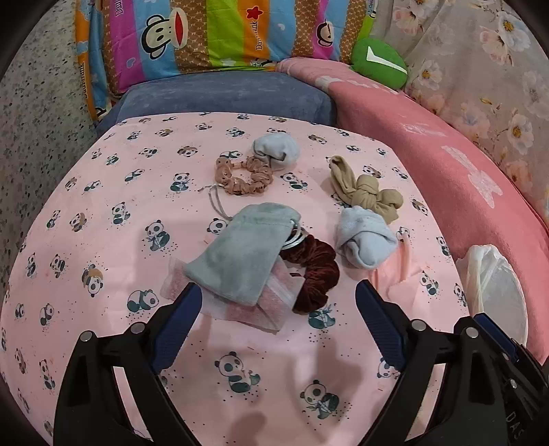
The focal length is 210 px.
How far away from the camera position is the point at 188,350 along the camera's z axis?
0.440 feet

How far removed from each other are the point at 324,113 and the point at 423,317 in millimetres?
684

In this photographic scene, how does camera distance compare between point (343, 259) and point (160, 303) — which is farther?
point (343, 259)

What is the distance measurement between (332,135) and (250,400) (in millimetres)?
428

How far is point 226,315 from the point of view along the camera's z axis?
157 millimetres

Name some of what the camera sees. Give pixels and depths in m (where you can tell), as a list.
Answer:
- grey velvet pouch (240, 254): 0.161 m
- tan knotted stocking (364, 192): 0.232 m
- peach scrunchie (240, 178): 0.258 m
- pink-and-white wrapper (271, 310): 0.142 m
- striped cartoon quilt (206, 34)
- pink panda-print sheet (103, 213): 0.196 m

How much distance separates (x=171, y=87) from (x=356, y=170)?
2.023 ft

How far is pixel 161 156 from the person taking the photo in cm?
27.6

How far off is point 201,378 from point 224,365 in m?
0.023

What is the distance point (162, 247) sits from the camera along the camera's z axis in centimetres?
18.6

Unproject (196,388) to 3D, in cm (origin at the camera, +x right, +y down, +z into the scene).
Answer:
(-6.3, 12.5, 11.5)

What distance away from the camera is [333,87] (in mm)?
603

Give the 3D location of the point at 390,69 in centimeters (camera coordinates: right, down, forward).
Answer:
(61.0, -84.8, 79.9)

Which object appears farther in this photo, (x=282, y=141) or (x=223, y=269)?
(x=282, y=141)

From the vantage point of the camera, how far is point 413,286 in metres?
0.193

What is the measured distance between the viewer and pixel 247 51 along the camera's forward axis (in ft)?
2.162

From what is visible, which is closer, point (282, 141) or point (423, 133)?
point (282, 141)

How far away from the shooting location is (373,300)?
0.091m
